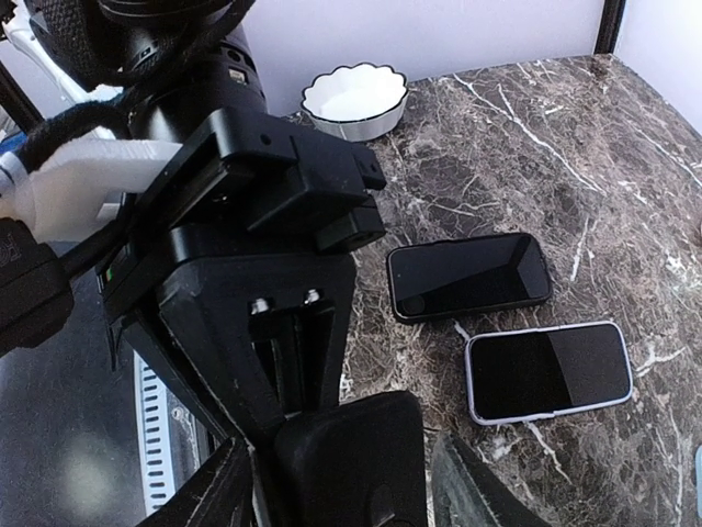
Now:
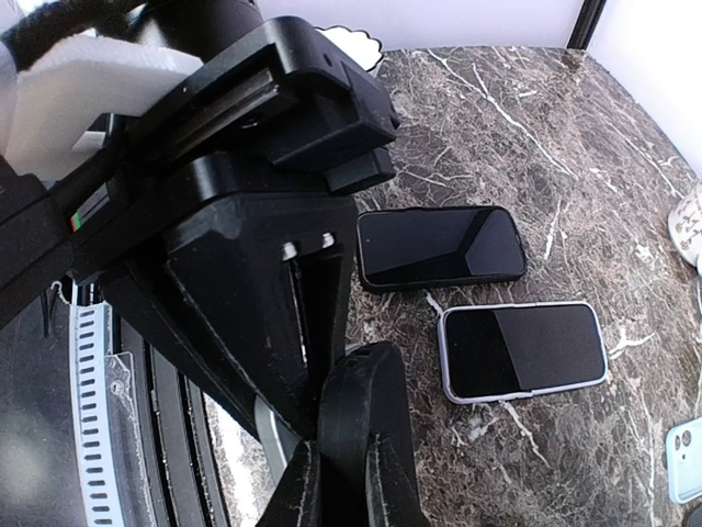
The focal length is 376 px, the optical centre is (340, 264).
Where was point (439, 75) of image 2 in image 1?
[465, 101]
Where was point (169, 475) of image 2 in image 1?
hidden
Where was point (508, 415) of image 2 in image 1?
[531, 435]
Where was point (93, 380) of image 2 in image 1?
[156, 407]
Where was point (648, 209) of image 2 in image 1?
[680, 217]
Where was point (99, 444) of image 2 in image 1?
[161, 461]
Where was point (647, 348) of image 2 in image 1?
[677, 363]
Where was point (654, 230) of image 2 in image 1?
[686, 239]
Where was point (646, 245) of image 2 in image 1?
[678, 256]
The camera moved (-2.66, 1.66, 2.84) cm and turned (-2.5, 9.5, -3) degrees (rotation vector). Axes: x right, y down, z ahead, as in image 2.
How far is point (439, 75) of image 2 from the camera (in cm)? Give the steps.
Same point in image 1: (465, 101)
Lens distortion: too large to triangulate
Depth: about 45.3 cm
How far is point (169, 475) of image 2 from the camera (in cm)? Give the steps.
Same point in image 1: hidden, so can't triangulate
Depth: about 23.5 cm
